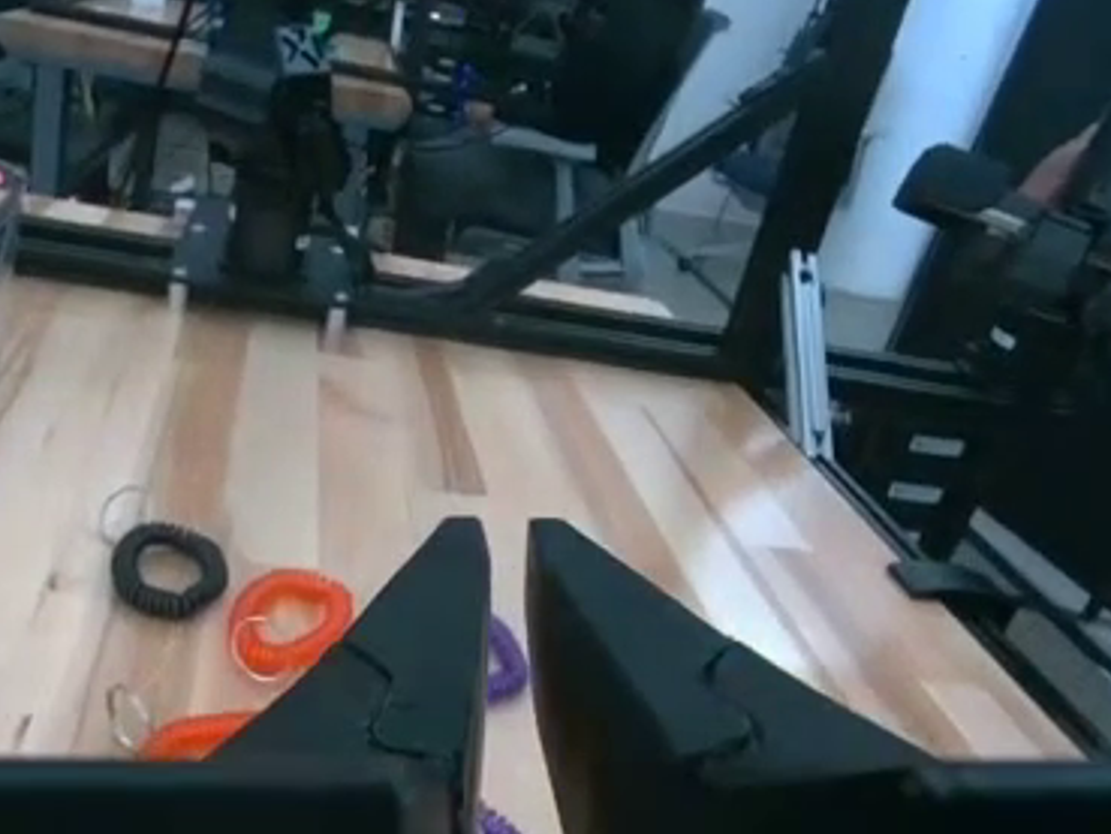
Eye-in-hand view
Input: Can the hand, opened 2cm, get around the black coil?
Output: No
